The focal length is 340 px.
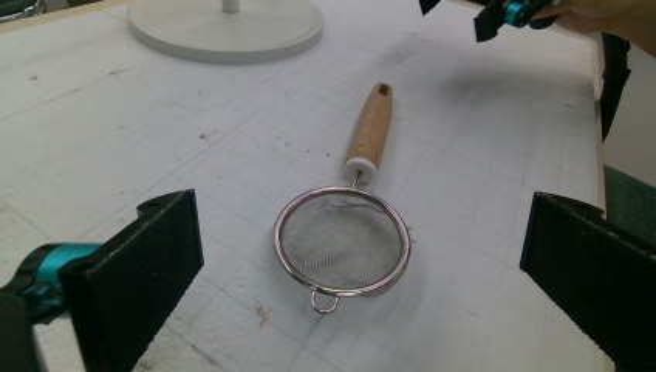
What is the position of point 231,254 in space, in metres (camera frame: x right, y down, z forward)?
(-0.050, 0.035, 0.173)

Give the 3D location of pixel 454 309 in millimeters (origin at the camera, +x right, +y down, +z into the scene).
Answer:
(63, 61, 167)

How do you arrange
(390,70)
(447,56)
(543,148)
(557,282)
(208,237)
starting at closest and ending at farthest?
1. (557,282)
2. (208,237)
3. (543,148)
4. (390,70)
5. (447,56)

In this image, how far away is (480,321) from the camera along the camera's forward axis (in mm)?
164

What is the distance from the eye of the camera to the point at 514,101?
33.2 cm

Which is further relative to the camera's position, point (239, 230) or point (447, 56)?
point (447, 56)

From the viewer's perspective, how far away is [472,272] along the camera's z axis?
0.18 m

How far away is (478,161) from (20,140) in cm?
31.4

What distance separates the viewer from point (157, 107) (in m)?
0.25

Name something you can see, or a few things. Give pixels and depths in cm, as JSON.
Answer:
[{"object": "bowl", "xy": [341, 239], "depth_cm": 18.8}]

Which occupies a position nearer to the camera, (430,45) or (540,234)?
(540,234)

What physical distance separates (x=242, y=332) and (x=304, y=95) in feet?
0.67

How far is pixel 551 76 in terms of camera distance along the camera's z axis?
385 millimetres

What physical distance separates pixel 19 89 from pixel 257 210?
215 millimetres

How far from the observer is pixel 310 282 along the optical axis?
0.522 ft

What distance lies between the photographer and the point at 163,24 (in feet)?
1.09

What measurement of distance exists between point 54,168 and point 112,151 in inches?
1.24

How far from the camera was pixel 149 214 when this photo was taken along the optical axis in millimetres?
76
